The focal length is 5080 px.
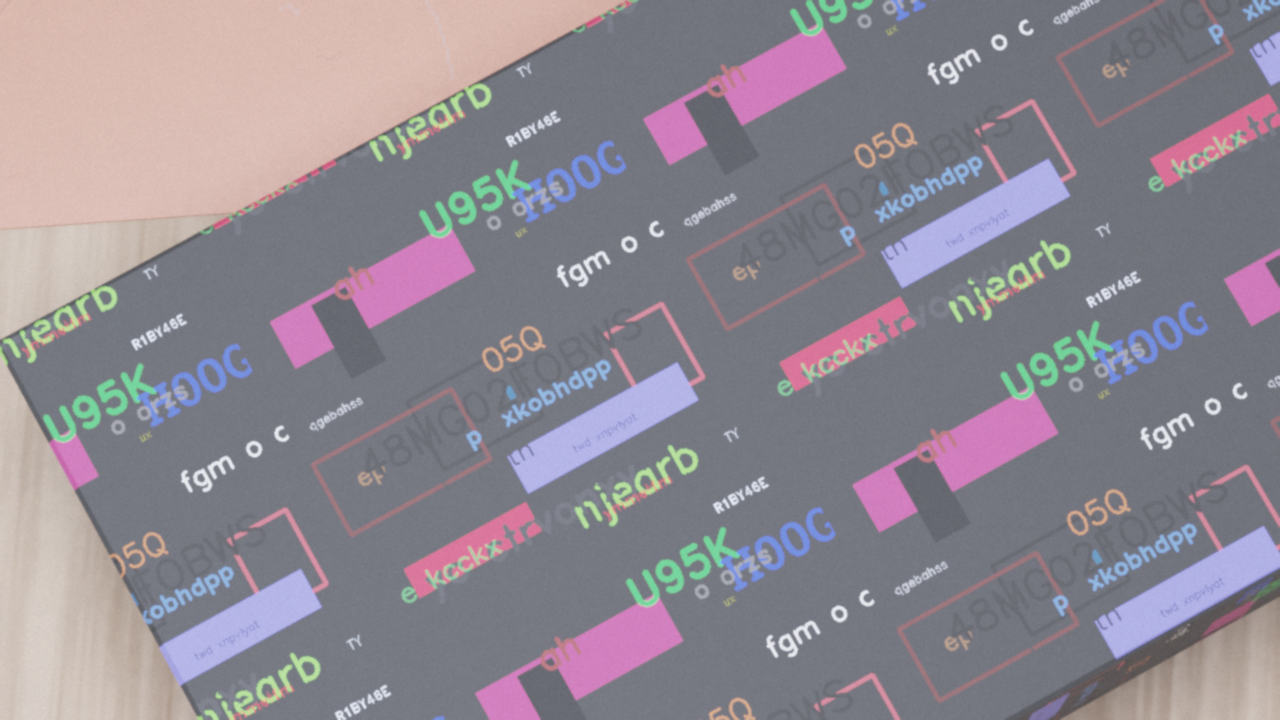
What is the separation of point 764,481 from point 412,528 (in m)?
0.050

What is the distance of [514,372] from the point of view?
0.719 meters

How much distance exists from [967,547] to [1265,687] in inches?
2.77

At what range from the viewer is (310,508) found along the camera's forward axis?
71.6 centimetres

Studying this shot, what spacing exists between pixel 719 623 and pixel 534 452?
0.117 ft

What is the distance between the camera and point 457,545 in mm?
715

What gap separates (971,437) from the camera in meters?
0.717

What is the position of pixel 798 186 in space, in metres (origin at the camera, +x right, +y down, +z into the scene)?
(0.023, -0.025, 0.724)

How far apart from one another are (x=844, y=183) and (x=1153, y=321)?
0.048m

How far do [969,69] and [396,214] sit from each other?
85mm

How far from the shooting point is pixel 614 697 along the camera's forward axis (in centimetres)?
71.1

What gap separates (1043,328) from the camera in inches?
28.35

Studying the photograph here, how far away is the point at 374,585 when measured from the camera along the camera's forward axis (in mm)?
714

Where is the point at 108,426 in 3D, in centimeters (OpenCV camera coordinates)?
(-7.5, 0.9, 71.8)

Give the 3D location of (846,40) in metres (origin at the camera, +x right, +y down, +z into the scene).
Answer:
(0.030, -0.046, 0.728)

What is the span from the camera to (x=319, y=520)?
71.6 cm

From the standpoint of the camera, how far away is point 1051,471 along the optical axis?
716 mm

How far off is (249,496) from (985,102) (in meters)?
0.119
